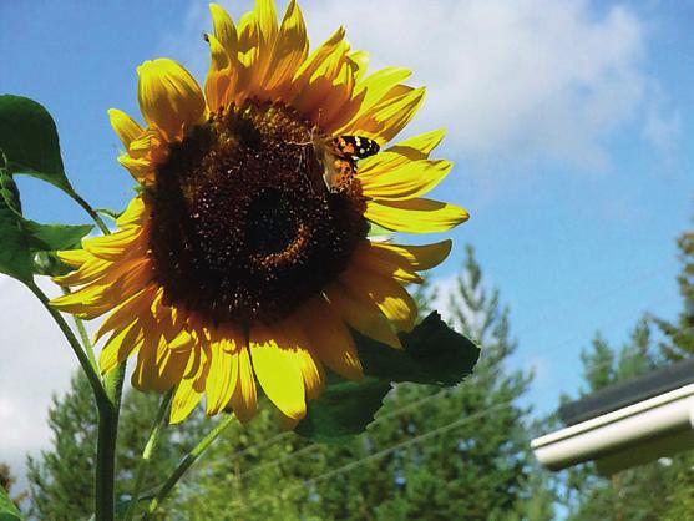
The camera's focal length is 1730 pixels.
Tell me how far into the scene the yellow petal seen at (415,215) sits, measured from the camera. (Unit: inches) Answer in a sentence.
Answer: Along the camera's viewing axis, the yellow petal seen at (415,215) is 31.5 in out.
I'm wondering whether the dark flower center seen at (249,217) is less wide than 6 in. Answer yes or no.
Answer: yes
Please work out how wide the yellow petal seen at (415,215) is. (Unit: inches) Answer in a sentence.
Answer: A grasp on the yellow petal seen at (415,215) requires a jaw opening of about 0.6 in.
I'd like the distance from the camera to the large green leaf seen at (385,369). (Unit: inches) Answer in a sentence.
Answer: Looking through the camera, the large green leaf seen at (385,369) is about 31.7 in away.
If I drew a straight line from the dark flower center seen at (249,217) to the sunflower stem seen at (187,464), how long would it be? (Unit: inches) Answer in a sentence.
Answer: A straight line from the dark flower center seen at (249,217) to the sunflower stem seen at (187,464) would be 4.7 in long.
